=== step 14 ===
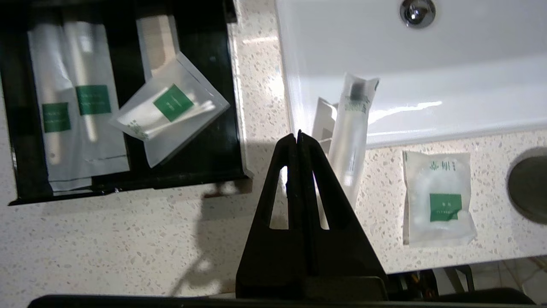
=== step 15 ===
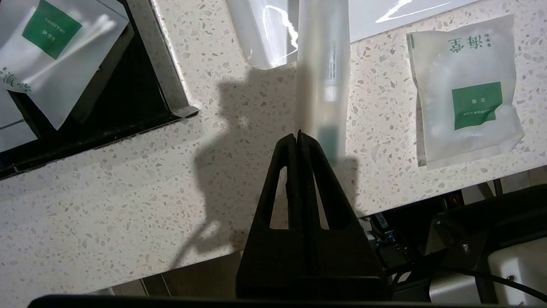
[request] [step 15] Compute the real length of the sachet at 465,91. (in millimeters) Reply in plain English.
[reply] Probably 89 mm.
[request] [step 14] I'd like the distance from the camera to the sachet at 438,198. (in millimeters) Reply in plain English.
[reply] It's roughly 264 mm from the lens.
